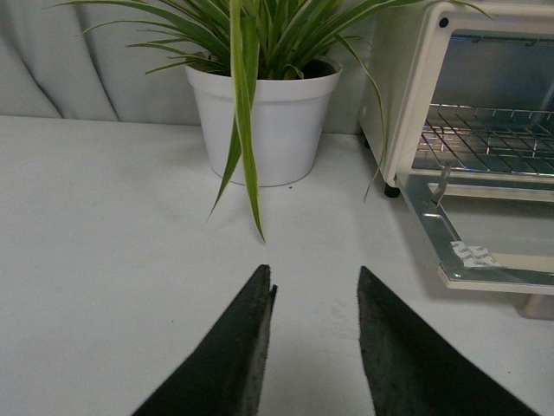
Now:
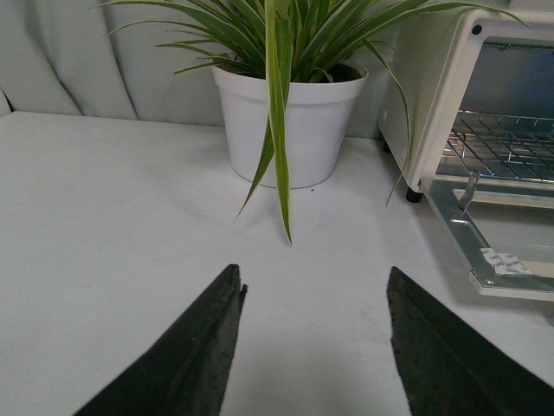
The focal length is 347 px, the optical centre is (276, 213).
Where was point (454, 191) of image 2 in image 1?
[429, 185]
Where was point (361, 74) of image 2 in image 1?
[335, 70]
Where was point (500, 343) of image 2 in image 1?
[470, 336]
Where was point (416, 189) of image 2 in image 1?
[392, 184]
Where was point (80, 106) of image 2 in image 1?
[59, 108]
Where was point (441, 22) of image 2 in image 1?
[410, 16]
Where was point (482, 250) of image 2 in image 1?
[452, 244]
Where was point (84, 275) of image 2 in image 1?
[53, 279]
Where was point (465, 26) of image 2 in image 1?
[431, 19]
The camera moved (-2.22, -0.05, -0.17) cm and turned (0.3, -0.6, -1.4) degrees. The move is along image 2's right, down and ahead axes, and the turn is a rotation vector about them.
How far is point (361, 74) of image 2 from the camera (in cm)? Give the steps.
In image 1: (335, 70)
Lens distortion: small
Without the rotation = (335, 70) rotated by (-0.3, 0.6, 1.4) degrees = (342, 73)
Disparity in x = 342 - 361 = -19 px
Pixels from centre = 342 - 276 = 66 px
Depth = (focal length · move right - pixels from centre · move ahead) / disparity = (347 · (-2.22) - 66 · (-0.17)) / (-19) = (-770.34 - (-11.22)) / (-19) = -759.12 / (-19) = 40.0 cm
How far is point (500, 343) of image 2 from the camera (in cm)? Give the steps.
In image 1: (470, 336)
Lens distortion: small
Without the rotation = (470, 336) rotated by (-0.3, 0.6, 1.4) degrees = (472, 344)
Disparity in x = 472 - 500 = -28 px
Pixels from centre = 472 - 276 = 196 px
Depth = (focal length · move right - pixels from centre · move ahead) / disparity = (347 · (-2.22) - 196 · (-0.17)) / (-28) = (-770.34 - (-33.32)) / (-28) = -737.02 / (-28) = 26.3 cm
